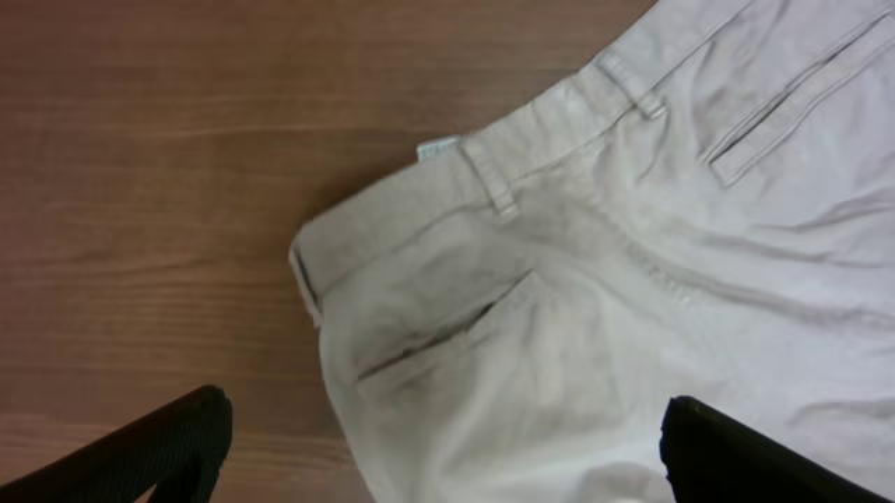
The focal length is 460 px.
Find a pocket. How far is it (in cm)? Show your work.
Position in the image: (769, 125)
Edges: (791, 81), (814, 107)
Size in the image = sqrt((814 - 791)**2 + (107 - 81)**2) = 35 px
True size ~ 2.2 cm
Depth = focal length * true size / size in the image = 460 * 2.2 / 35 = 28.9 cm
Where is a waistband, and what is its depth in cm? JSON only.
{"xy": [464, 179], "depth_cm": 29.6}
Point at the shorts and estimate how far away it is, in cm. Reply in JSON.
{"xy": [625, 257], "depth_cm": 29.7}
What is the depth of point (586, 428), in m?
0.307
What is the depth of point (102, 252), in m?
0.308
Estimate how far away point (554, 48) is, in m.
0.287
